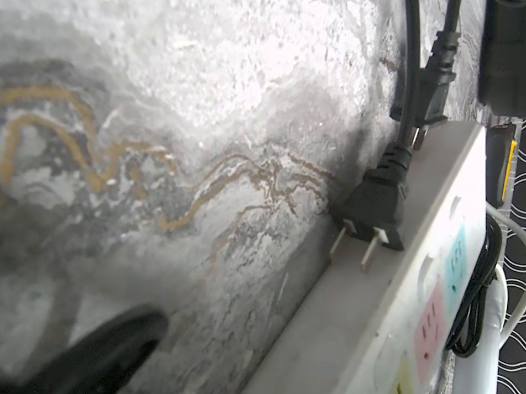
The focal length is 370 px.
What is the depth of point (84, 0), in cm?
6.8
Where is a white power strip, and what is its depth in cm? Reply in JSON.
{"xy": [355, 353], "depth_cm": 11.1}
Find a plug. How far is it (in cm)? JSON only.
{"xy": [366, 215], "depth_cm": 13.7}
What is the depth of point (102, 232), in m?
0.077
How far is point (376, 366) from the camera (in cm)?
11.8
